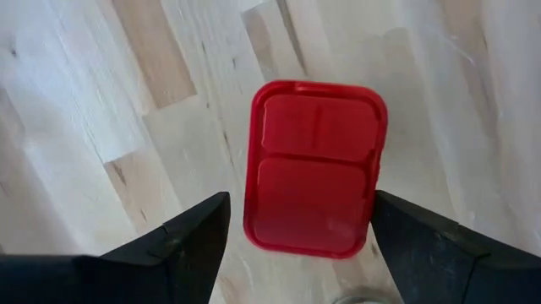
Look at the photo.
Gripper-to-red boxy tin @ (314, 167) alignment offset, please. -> right by 0.5 cm, up by 1.8 cm
